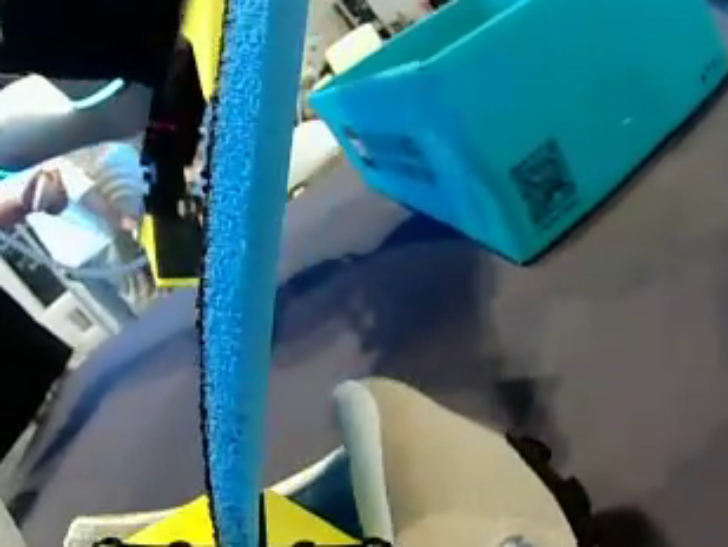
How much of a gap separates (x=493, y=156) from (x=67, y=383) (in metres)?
0.82

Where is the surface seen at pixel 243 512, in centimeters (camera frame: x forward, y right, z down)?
(7.8, -2.0, 4.2)

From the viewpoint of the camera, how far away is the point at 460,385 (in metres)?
0.26

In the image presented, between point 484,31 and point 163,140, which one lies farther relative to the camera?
point 484,31

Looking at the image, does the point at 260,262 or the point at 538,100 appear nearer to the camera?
the point at 260,262

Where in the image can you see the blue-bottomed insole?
(250, 130)

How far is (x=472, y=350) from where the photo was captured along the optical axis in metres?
0.28

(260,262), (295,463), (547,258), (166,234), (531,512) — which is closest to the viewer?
(260,262)

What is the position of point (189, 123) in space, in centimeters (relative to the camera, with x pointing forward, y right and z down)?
(22.1, -8.1, -7.4)

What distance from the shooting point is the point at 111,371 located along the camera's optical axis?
658 millimetres

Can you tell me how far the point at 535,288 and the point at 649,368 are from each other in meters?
0.10

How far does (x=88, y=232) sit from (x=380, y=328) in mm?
2690

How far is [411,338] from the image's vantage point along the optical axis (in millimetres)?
323

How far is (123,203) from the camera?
2.74m

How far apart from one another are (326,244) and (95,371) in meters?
0.46

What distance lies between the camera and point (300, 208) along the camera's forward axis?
29.76 inches

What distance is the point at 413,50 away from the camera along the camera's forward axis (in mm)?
603

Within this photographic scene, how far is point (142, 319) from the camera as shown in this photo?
790 mm
